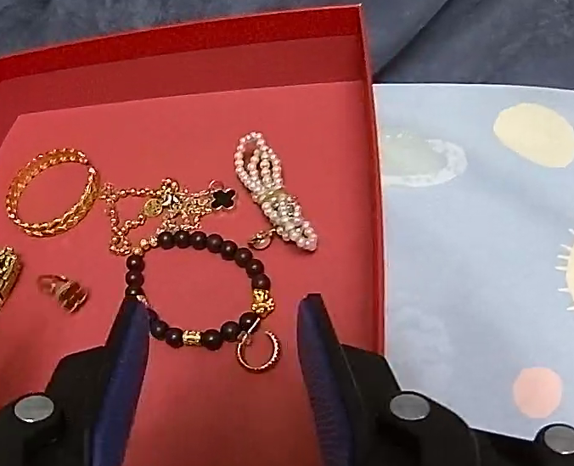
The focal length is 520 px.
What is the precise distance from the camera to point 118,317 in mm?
109

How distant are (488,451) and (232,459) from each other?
4.74 inches

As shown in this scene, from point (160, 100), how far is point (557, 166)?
228 millimetres

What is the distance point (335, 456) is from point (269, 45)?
9.13 inches

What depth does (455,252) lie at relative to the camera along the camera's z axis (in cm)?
21.8

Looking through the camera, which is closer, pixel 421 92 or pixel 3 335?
pixel 3 335

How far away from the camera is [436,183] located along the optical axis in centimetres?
24.2

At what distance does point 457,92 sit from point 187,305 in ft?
0.611

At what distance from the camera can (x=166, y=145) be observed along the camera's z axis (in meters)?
0.279

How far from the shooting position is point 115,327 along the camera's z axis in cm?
10.6

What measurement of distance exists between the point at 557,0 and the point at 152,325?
0.649 meters

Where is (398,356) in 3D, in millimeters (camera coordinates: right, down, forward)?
(43, 48, 195)

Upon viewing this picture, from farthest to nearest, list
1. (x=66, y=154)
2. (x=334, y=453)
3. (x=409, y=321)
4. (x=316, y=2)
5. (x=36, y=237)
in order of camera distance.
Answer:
(x=316, y=2) → (x=66, y=154) → (x=36, y=237) → (x=409, y=321) → (x=334, y=453)

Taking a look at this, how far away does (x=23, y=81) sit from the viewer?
11.69 inches

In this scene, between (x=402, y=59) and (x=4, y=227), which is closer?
(x=4, y=227)

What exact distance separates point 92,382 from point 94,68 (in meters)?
0.249

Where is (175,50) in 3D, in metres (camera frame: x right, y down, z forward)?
(-0.062, -0.103, 0.277)

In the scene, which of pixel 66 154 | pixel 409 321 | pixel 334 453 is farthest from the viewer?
pixel 66 154

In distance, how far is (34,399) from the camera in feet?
0.258

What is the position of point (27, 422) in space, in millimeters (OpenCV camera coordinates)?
(-40, 32, 73)

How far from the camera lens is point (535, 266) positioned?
0.208 metres

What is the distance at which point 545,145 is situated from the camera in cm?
24.5

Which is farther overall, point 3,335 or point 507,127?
point 507,127
